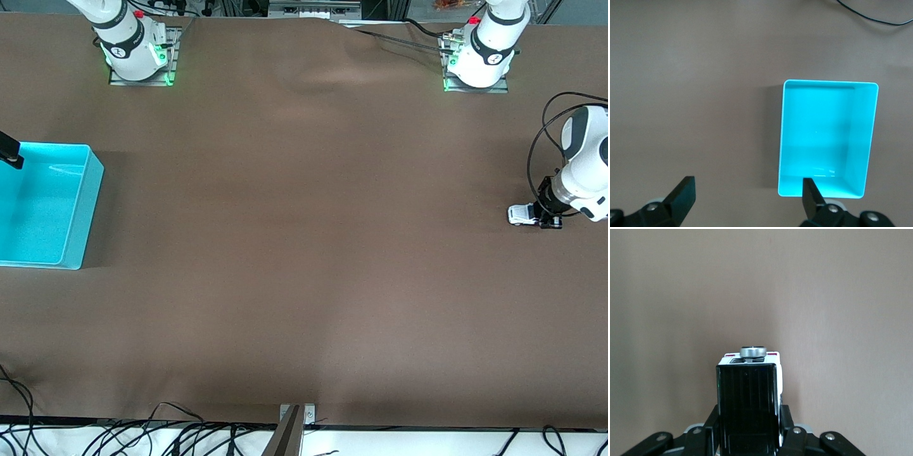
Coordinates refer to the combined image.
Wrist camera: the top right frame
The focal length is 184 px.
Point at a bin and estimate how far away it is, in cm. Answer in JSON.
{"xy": [825, 137], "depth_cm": 58.5}
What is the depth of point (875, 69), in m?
0.551
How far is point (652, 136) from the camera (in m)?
0.585
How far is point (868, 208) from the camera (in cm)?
62.5
